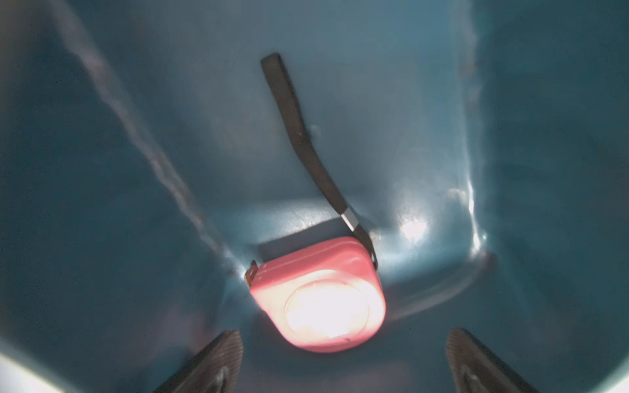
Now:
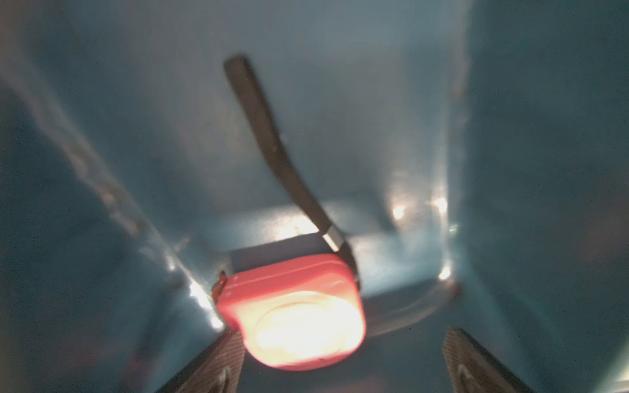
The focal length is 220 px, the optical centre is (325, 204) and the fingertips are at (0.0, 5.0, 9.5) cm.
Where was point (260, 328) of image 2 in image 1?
[289, 308]
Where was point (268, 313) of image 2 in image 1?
[294, 293]
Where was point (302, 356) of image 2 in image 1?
[330, 336]
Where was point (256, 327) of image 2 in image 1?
[285, 306]
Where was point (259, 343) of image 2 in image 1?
[289, 323]
